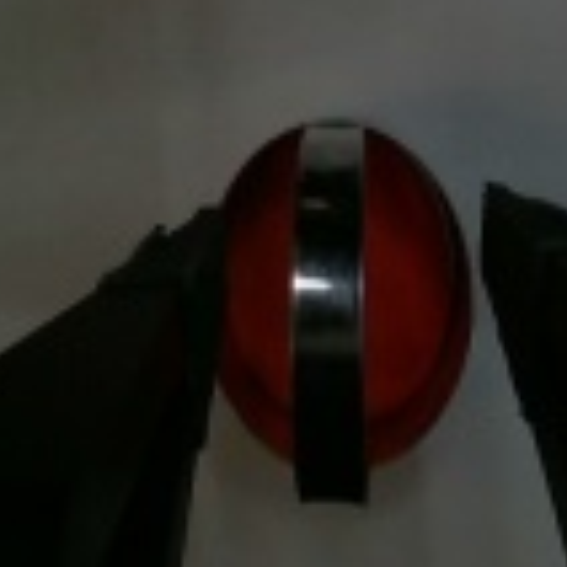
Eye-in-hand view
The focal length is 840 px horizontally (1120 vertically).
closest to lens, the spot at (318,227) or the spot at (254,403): the spot at (318,227)
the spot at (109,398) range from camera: 4 inches
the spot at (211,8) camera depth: 7 inches
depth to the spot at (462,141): 7 inches
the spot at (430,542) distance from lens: 8 inches
